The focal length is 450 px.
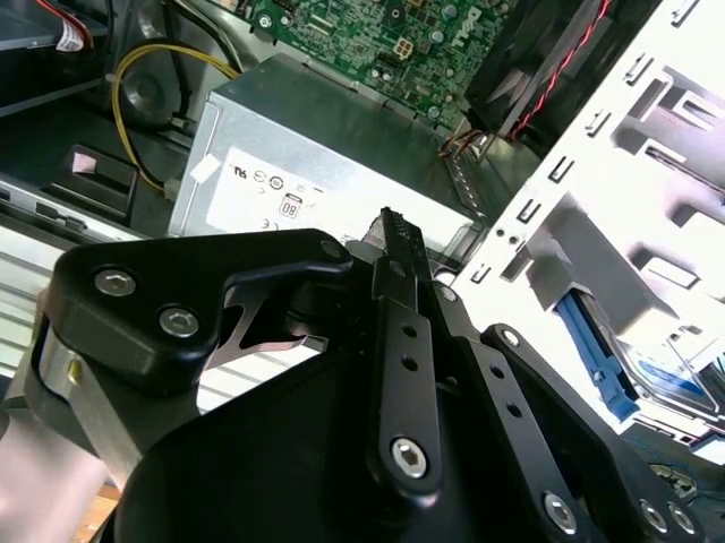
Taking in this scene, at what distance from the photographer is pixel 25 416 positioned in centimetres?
39.8

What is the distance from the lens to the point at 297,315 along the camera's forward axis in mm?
113

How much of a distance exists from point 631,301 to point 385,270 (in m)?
0.22

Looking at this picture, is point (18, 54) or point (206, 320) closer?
point (206, 320)

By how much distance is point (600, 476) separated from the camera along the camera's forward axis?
0.09 meters

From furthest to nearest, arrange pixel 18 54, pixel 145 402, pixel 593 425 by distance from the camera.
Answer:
pixel 18 54 > pixel 593 425 > pixel 145 402

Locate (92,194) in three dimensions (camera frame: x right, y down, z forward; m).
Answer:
(-0.131, -0.036, 0.217)

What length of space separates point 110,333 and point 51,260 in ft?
0.63

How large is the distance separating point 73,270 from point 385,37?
28.2 centimetres

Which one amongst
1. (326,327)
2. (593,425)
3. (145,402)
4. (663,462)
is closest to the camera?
(145,402)

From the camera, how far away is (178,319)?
76 mm

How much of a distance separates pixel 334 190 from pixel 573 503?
0.547 ft

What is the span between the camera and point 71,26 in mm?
256

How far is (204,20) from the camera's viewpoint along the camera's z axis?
0.983 feet

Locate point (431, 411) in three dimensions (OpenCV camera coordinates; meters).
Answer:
(0.012, 0.024, 0.075)

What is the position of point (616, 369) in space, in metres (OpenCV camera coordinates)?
(0.171, 0.068, 0.297)

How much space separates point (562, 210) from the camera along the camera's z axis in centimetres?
37.4

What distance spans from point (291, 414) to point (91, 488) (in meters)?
0.44

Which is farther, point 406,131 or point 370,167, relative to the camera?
point 406,131

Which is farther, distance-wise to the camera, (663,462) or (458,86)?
(663,462)

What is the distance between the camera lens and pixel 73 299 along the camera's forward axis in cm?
7.1

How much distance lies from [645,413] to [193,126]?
1.242 feet

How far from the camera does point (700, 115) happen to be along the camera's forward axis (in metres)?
0.31
